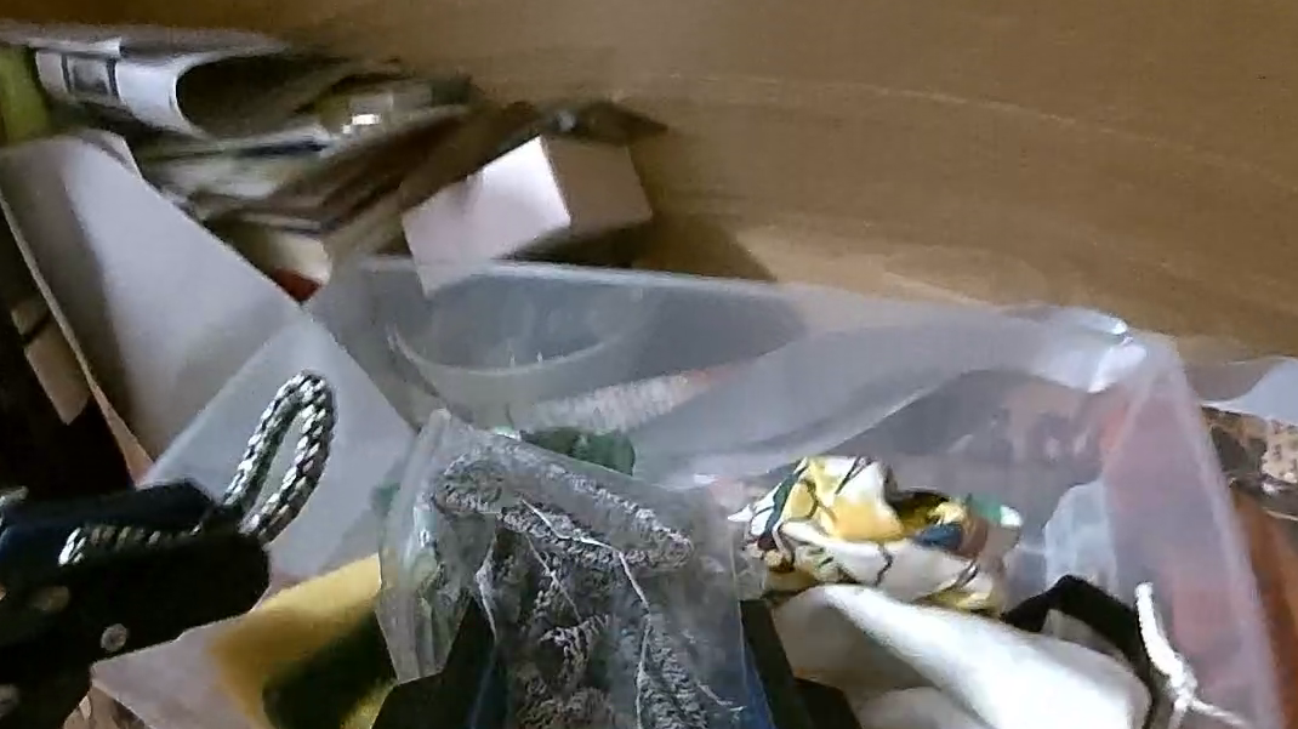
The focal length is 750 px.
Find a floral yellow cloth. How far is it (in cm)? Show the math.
Location: (836, 517)
Edges: (870, 586), (883, 464)
Apparent size = √((883 − 870)² + (586 − 464)²) = 123 px
True size ≈ 2.0 cm
Distance from the camera = focal length × true size ÷ apparent size = 750 × 2.0 ÷ 123 = 12.2 cm
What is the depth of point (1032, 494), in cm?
21.2
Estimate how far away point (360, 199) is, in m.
0.26
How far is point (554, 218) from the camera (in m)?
0.25
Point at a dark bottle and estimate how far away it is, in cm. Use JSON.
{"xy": [0, 358], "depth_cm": 23.1}
